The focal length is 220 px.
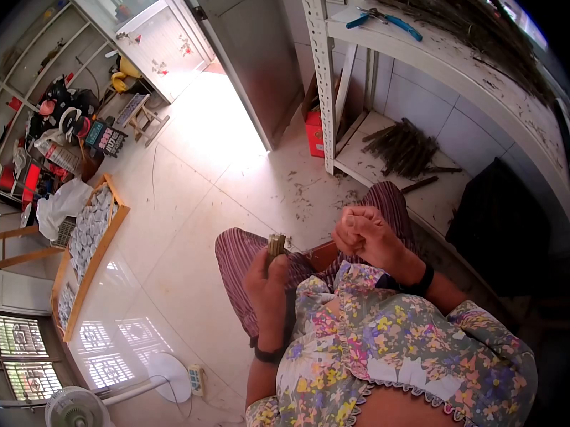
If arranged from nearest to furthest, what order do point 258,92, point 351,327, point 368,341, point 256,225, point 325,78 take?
point 368,341, point 351,327, point 325,78, point 258,92, point 256,225

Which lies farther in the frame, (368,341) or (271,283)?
(271,283)

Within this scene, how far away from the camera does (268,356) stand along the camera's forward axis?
0.30m

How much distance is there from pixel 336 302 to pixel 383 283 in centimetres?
9.4

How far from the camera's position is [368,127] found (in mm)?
997

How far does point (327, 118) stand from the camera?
720 millimetres

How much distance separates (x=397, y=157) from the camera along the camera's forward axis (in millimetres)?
902

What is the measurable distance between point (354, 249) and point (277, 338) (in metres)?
0.18

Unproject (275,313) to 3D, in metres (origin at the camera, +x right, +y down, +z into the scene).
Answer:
(-0.012, 0.142, 0.288)

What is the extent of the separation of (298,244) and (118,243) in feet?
4.50

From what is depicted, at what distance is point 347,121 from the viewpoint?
1095mm

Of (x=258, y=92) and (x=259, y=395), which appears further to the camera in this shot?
(x=258, y=92)

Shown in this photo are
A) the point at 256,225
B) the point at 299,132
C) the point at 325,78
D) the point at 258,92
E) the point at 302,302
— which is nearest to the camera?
the point at 302,302

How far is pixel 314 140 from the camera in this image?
3.403ft

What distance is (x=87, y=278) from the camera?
122.2 cm

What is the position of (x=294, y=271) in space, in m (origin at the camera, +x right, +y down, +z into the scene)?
(0.025, 0.141, 0.516)

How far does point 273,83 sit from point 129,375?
362.2 centimetres

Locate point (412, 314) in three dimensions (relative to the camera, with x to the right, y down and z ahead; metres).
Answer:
(0.173, 0.130, 0.233)

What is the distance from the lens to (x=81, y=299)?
119.5 centimetres

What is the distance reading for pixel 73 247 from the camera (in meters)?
1.30

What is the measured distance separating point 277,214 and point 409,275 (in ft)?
2.88

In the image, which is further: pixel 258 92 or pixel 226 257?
pixel 258 92

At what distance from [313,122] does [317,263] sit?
2.213 ft
